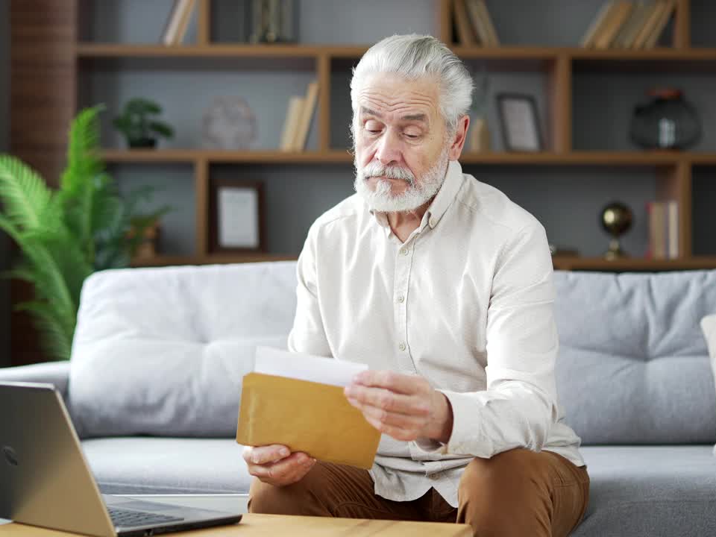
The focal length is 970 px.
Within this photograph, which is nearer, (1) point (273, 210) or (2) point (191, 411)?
(2) point (191, 411)

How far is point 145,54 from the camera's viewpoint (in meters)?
3.71

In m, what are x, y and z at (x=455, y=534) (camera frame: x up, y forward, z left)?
(-0.30, 1.09, -0.11)

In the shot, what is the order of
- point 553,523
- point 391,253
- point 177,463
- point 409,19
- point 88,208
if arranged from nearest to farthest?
point 553,523
point 391,253
point 177,463
point 88,208
point 409,19

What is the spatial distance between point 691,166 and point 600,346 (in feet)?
6.28

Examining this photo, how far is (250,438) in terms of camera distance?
1.23 metres

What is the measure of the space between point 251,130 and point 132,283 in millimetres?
1644

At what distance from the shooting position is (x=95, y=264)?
3.43 m

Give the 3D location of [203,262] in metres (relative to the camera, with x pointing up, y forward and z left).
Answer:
(0.02, 3.69, 0.59)

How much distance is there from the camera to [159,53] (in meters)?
3.70

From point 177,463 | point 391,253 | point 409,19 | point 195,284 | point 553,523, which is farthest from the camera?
point 409,19

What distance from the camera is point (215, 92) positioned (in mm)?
3986

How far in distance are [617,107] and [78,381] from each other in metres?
2.61

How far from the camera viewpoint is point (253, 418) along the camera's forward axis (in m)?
1.20

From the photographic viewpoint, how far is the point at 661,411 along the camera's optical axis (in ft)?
6.74

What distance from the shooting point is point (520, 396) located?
1.28 metres

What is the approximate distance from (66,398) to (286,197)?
1885 millimetres

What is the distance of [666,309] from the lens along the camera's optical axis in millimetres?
2180

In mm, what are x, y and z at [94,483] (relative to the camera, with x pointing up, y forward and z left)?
(-227, 1018, 278)

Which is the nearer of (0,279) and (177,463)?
(177,463)

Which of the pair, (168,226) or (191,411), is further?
(168,226)

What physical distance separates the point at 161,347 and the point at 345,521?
3.84 feet

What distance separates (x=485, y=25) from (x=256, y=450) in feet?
9.17
